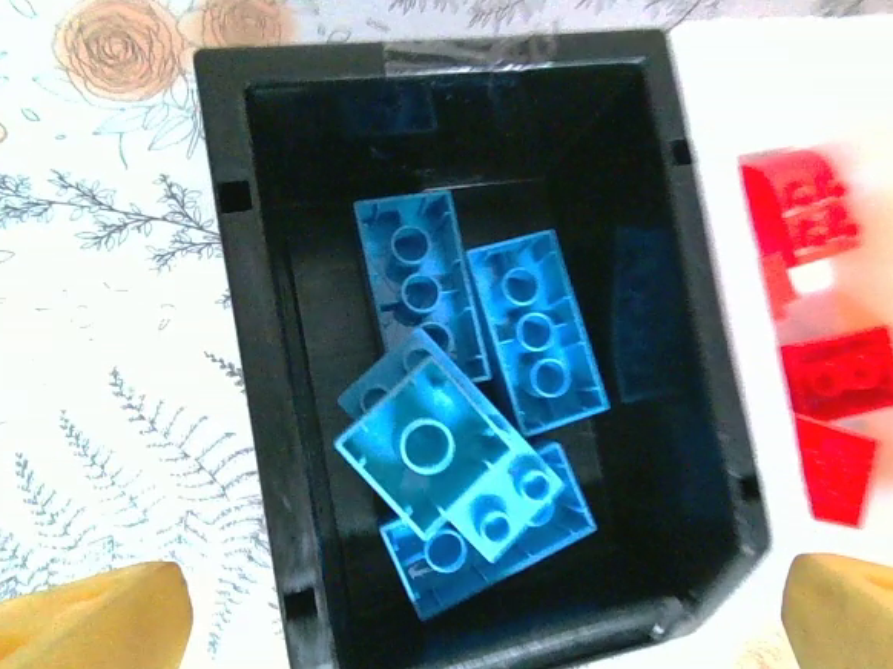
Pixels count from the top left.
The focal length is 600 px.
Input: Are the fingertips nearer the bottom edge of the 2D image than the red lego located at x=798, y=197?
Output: yes
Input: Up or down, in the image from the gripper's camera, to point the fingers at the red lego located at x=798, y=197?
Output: up
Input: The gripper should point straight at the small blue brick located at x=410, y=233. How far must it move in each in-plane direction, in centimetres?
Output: left 2.3 centimeters, up 2.6 centimeters
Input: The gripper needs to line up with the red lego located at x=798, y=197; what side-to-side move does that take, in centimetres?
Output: right 12.4 centimeters
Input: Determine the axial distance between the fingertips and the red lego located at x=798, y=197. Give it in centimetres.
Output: about 16.8 centimeters
